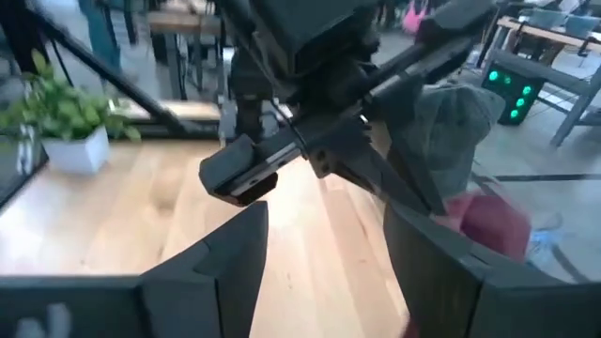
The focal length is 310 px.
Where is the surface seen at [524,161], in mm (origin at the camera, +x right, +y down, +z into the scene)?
(1891, -67, 2529)

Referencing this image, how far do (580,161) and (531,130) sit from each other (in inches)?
22.85

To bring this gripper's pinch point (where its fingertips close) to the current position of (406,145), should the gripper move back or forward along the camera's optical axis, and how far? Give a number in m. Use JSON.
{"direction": "forward", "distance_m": 0.063}

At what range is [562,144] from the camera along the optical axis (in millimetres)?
2864

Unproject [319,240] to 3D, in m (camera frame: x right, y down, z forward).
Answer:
(0.030, 0.103, 0.444)

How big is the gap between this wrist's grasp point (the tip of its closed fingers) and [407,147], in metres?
0.087

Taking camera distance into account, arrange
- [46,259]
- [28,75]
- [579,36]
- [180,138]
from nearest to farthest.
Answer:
1. [46,259]
2. [28,75]
3. [180,138]
4. [579,36]

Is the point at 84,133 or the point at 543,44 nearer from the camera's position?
the point at 84,133

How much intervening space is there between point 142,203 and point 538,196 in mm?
2561

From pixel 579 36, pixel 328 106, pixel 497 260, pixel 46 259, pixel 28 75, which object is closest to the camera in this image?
pixel 497 260

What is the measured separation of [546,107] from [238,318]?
4262 millimetres

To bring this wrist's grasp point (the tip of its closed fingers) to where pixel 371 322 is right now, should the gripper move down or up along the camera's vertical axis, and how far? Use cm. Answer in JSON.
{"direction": "down", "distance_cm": 15.8}

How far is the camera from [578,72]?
276.5cm

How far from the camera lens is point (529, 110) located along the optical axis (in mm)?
3068

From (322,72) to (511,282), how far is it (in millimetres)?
138

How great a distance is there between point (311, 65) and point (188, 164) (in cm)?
46.3

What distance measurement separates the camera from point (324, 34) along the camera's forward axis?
0.446ft

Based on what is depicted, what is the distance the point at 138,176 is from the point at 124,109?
12.6 centimetres

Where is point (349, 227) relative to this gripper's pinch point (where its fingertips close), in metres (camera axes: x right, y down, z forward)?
(0.068, 0.071, 0.361)

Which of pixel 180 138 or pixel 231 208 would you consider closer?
pixel 231 208

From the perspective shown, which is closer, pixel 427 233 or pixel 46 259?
pixel 427 233

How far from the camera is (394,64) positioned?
0.571ft

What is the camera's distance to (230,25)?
0.212 m

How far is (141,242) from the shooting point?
1.346 ft

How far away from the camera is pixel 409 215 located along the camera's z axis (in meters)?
0.092

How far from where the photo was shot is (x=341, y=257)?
1.384ft

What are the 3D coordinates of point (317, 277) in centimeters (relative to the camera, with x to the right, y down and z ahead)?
(2.4, 13.9, 39.3)
